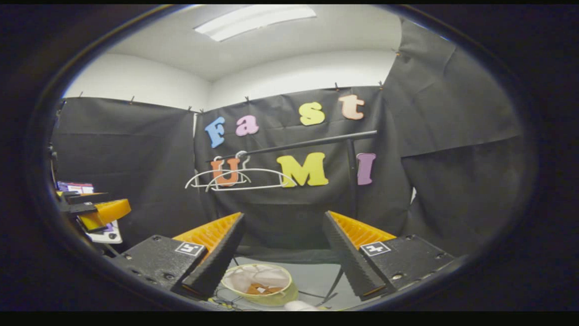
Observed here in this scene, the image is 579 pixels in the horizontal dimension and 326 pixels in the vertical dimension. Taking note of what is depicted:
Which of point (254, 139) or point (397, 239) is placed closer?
point (397, 239)

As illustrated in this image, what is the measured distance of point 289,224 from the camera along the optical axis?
44.00 inches

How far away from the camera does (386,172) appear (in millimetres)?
852

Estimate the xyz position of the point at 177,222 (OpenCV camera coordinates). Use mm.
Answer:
(-1045, 622, 994)

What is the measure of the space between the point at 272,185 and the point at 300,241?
59.8 centimetres

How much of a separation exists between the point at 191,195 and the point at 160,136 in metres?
0.703

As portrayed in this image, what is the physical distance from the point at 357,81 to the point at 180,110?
155.6cm

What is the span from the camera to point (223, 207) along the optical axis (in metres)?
1.114

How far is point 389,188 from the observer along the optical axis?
2.780ft

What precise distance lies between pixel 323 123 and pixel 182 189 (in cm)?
128.8

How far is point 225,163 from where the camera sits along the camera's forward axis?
1163 mm

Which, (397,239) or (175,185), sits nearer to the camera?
(397,239)

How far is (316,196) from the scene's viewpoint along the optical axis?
3.343 ft

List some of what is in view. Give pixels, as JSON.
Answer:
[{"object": "round pale-yellow laundry hamper", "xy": [283, 294]}]

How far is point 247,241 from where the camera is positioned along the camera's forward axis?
3.885 ft

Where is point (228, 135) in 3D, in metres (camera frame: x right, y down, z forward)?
(-0.491, -0.257, 1.148)

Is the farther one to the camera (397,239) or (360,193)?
(360,193)

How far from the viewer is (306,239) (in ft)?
3.595
